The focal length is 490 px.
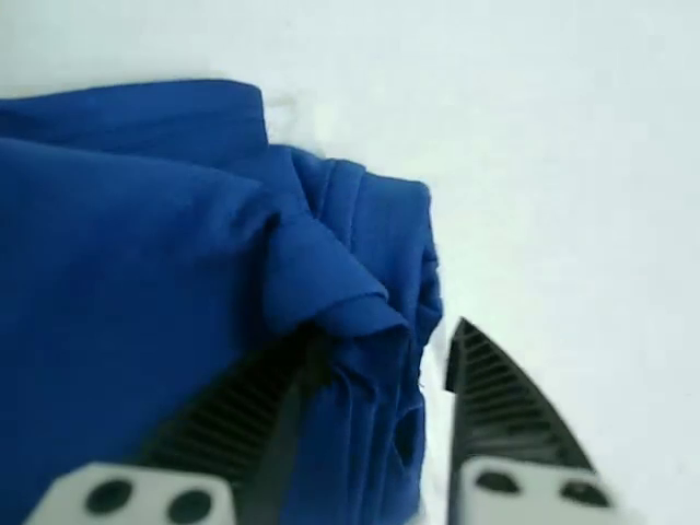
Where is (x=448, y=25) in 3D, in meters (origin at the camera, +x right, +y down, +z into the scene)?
(0.028, -0.077, 0.160)

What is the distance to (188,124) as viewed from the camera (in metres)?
0.13

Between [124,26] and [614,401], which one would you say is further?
[614,401]

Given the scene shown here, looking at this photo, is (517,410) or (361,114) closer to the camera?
(517,410)

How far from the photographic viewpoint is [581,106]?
171 mm

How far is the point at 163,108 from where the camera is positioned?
5.12 inches

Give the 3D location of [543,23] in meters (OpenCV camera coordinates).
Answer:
(0.061, -0.081, 0.167)

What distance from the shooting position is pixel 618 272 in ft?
0.58

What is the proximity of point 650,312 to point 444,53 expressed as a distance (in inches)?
4.63

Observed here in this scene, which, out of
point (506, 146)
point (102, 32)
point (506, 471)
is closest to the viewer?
point (506, 471)

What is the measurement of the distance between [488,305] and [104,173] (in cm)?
12.0

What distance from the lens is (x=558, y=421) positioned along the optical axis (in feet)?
0.30

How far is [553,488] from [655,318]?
0.13 meters

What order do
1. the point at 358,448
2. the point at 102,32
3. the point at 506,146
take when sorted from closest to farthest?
the point at 358,448 < the point at 102,32 < the point at 506,146

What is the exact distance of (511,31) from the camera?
16.5 cm

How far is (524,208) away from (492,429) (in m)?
0.10

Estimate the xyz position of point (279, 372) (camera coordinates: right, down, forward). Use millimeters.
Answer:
(-18, 24, 107)

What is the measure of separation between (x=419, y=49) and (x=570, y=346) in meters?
0.11

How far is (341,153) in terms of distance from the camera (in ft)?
0.51

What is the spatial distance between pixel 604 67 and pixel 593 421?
125 millimetres

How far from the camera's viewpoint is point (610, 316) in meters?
0.18

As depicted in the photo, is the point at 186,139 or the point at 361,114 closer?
the point at 186,139

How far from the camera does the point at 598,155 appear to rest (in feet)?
0.57
